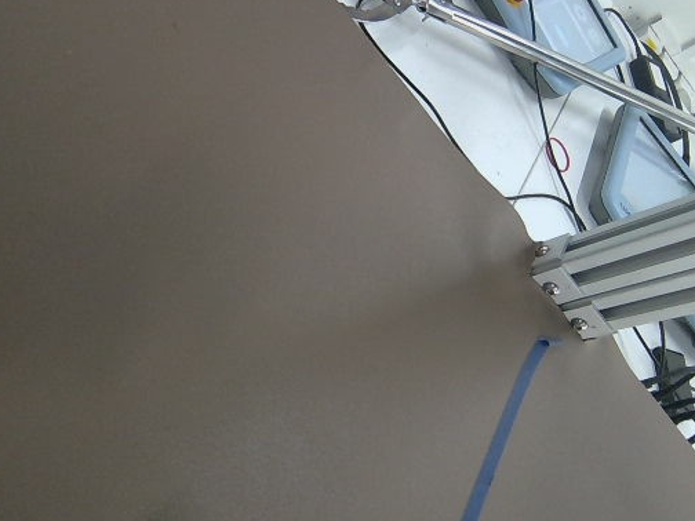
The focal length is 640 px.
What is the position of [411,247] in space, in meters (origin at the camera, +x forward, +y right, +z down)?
(0.364, 0.036, -0.007)

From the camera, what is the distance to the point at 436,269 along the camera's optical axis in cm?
37.2

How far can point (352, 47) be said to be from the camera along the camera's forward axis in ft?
1.256

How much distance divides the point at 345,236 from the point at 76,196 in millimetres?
137

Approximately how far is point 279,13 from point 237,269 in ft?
0.515

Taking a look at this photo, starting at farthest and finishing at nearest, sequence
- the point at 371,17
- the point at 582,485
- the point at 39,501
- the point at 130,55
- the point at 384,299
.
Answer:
the point at 371,17, the point at 582,485, the point at 384,299, the point at 130,55, the point at 39,501

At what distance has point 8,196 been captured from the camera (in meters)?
0.232

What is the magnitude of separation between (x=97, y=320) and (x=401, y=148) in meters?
0.212

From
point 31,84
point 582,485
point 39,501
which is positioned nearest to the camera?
point 39,501

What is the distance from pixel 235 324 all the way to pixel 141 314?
42mm

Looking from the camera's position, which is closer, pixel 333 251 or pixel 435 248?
pixel 333 251

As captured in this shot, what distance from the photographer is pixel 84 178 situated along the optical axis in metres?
0.253

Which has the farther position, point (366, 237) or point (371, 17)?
point (371, 17)

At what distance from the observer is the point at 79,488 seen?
0.220m

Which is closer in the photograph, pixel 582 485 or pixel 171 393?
pixel 171 393

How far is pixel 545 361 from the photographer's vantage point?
409 millimetres

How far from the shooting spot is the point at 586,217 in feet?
2.366

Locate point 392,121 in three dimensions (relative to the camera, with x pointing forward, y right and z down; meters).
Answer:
(0.386, 0.027, -0.084)

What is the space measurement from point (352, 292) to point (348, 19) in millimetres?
175

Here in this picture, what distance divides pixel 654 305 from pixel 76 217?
0.327 meters

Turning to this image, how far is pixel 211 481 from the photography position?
0.251 metres

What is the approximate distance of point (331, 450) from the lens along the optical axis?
0.955 feet

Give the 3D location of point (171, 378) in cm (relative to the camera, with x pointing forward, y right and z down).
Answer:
(25.3, -7.0, 4.7)
